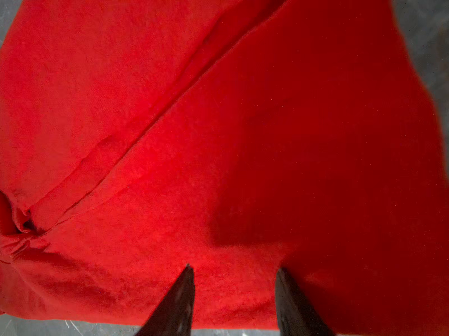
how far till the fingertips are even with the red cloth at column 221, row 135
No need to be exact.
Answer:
3 cm
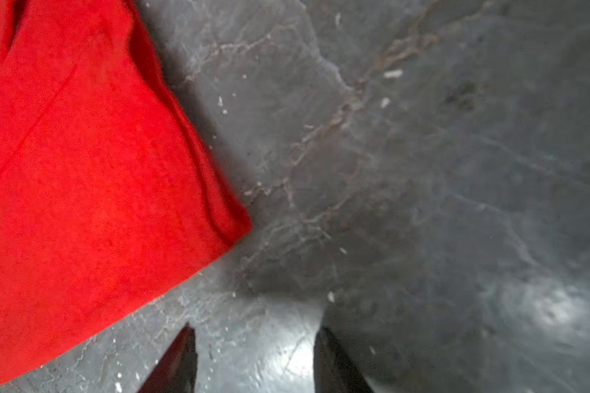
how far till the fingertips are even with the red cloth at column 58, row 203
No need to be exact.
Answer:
6 cm
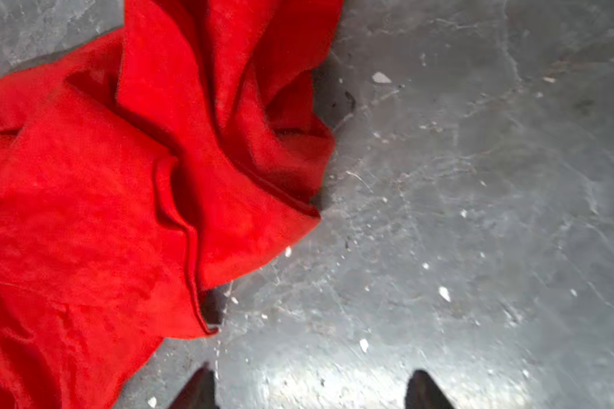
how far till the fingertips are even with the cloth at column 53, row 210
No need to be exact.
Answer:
15 cm
